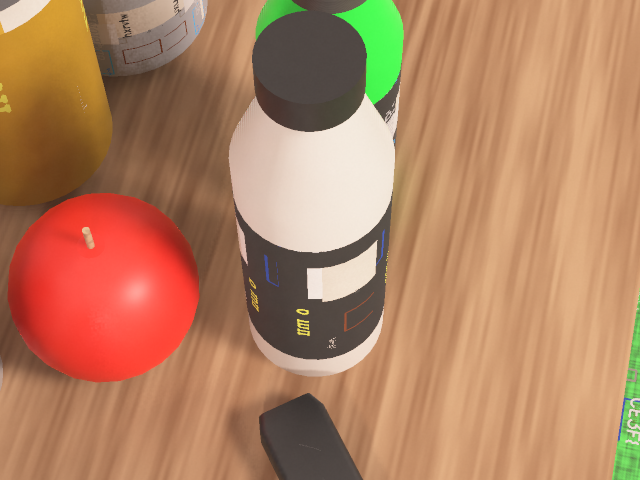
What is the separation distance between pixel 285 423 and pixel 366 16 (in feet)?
0.456

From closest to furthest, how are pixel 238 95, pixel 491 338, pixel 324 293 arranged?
1. pixel 324 293
2. pixel 491 338
3. pixel 238 95

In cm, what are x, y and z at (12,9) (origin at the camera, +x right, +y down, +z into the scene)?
(-9.5, -7.1, 42.2)

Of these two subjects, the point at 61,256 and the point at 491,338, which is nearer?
the point at 61,256

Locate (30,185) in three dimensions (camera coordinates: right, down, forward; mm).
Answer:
(-105, -20, 496)

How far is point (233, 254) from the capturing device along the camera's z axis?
0.505m

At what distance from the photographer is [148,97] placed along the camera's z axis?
1.767 feet

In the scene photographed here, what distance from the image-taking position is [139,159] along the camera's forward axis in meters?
0.525

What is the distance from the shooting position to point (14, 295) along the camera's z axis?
44.8cm

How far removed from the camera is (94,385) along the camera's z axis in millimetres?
480

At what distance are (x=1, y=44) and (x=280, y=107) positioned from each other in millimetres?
118

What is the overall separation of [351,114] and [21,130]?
0.153 meters

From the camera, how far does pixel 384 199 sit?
15.63 inches

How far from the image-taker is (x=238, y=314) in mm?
493

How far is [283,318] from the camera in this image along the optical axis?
17.47 inches

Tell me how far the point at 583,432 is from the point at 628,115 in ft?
0.440

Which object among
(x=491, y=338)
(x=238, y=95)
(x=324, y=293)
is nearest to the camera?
(x=324, y=293)

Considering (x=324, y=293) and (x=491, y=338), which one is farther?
(x=491, y=338)

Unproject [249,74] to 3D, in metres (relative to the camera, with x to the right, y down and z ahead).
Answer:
(-0.028, -0.066, 0.543)

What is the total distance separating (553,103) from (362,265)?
154mm

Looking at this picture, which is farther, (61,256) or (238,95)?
(238,95)

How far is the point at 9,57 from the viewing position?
0.433m

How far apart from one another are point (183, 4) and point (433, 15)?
10.5 cm
